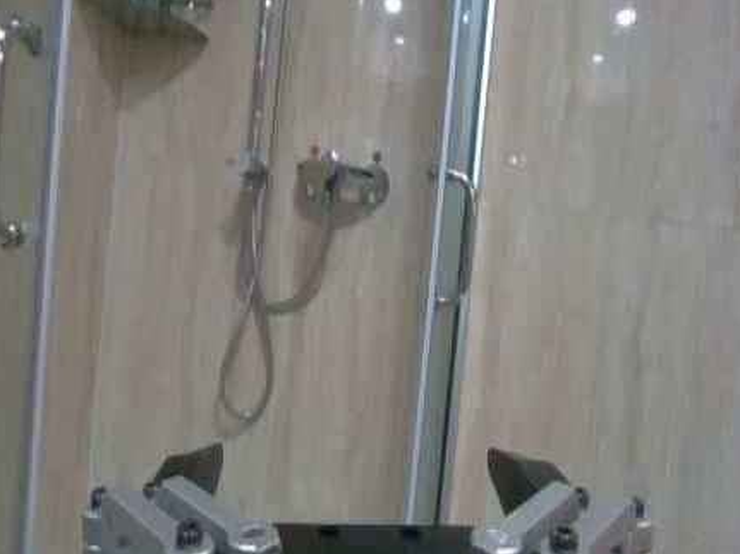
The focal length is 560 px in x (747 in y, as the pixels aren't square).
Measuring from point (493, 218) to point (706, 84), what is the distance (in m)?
0.430

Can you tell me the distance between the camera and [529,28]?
113.1 centimetres

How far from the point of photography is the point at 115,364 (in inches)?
46.40

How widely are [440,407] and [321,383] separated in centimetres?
42.0

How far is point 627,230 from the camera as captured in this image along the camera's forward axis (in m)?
1.104

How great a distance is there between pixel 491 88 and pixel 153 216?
2.391ft

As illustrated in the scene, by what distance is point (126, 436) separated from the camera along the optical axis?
117.2 centimetres

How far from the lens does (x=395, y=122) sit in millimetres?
1152

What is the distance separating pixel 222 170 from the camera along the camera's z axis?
3.861ft

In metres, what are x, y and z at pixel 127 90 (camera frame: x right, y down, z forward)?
(-0.531, -0.310, 1.201)

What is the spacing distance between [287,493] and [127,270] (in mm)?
496

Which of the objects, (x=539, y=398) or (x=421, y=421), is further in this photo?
(x=539, y=398)

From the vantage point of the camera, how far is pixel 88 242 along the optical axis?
3.717ft

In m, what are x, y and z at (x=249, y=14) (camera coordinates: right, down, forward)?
(-0.255, -0.422, 1.182)

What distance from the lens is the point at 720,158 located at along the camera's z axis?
109.3 cm

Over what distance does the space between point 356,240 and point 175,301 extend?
15.63 inches

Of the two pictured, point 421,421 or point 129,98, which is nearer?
point 421,421

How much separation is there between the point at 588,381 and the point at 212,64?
2.966ft

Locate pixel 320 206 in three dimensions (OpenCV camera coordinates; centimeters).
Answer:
(-10.1, -11.0, 114.5)

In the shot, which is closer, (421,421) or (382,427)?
(421,421)

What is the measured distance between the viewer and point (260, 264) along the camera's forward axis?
116.4 centimetres
